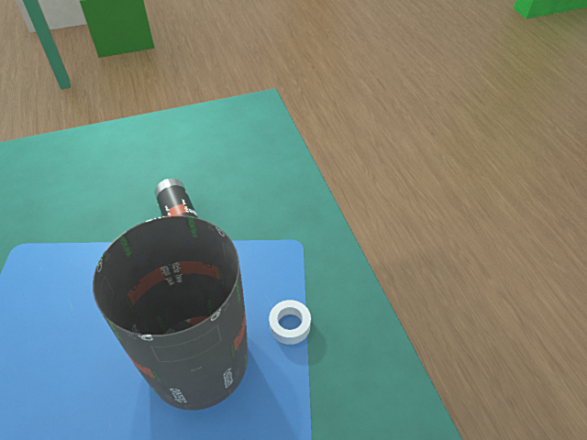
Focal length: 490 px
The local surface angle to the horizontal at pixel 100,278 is 90 degrees.
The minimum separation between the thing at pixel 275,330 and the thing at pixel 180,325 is 34 mm.
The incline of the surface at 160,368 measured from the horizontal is 89 degrees.
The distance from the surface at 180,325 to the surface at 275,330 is 124 mm.
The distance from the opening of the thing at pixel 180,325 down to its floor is 193 mm.
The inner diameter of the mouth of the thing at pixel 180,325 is 129 mm.
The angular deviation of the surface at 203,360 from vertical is 1 degree.
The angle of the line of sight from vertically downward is 40 degrees.
